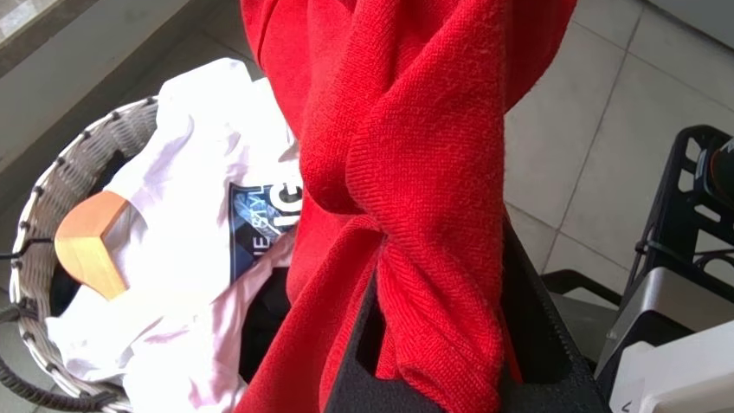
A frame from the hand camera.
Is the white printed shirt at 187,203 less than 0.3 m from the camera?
Nope
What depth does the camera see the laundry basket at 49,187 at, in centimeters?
60.4 cm
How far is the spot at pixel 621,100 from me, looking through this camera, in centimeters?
128.8 cm
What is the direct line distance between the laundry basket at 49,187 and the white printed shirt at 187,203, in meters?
0.141 m
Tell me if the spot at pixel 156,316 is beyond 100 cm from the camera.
Nope
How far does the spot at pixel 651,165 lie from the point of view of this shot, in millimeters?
1215 mm
